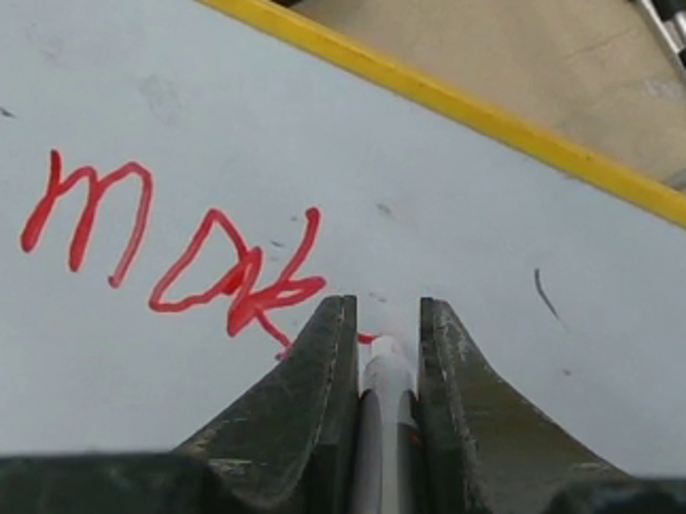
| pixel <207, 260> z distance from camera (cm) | 20.4 |
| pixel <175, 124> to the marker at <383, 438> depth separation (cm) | 8.3 |
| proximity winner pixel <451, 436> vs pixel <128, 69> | pixel <451, 436> |
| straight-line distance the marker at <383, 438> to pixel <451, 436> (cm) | 2.2 |
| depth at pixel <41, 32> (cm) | 19.2 |
